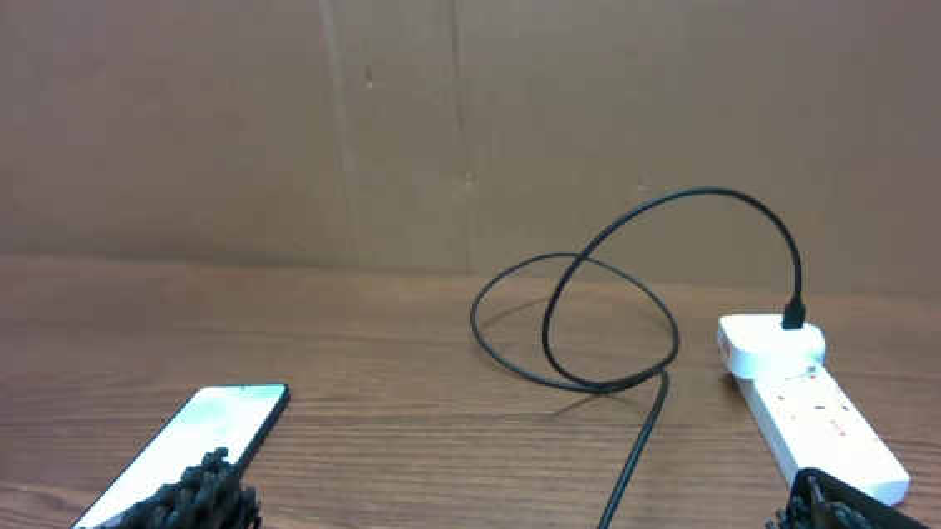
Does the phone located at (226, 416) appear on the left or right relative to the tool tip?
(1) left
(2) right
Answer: (1)
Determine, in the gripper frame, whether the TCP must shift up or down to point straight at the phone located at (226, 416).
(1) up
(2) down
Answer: (2)
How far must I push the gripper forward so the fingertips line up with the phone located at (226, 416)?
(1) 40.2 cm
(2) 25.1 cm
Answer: (2)
